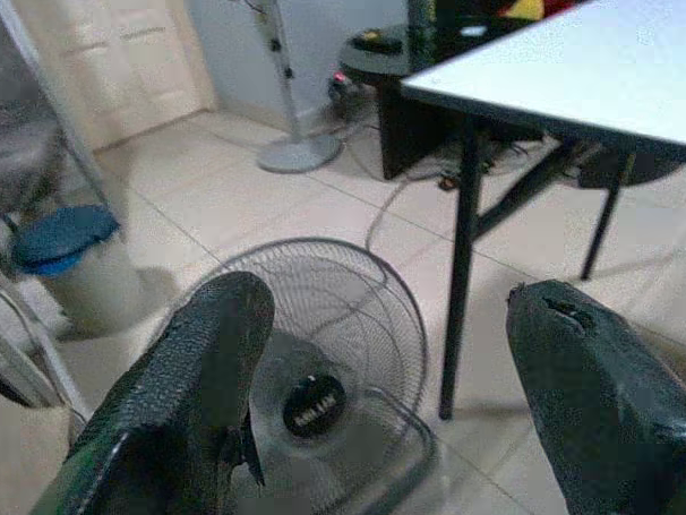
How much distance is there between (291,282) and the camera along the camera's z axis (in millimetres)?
669

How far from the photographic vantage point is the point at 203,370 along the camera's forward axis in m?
0.064

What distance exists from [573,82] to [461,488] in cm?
70.7

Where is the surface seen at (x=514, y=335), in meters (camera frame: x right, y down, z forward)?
(0.036, 0.016, 0.096)

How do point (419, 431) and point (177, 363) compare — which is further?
point (419, 431)

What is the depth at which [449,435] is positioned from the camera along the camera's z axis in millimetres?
917

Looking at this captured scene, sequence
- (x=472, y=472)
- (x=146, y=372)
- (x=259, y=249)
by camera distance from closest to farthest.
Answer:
(x=146, y=372) → (x=259, y=249) → (x=472, y=472)

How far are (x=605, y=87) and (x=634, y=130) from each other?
11.6 centimetres

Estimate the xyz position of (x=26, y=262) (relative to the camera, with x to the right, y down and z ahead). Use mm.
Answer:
(-745, 11, 1100)

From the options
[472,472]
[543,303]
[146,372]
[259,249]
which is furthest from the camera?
[472,472]

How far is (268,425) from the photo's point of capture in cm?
66.2

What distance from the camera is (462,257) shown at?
2.195ft

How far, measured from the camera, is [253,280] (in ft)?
0.321

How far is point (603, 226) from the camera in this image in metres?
1.073

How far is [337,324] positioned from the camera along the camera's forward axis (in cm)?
71.8

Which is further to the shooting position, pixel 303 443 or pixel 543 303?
pixel 303 443

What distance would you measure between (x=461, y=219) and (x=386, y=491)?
533 mm

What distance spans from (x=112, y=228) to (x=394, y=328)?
0.813 m

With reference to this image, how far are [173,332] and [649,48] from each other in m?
0.674

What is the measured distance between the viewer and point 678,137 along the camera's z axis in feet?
1.181

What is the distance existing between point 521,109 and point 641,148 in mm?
115

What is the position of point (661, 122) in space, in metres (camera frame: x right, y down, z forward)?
(0.269, -0.114, 0.386)

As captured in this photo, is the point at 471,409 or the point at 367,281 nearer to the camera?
the point at 367,281
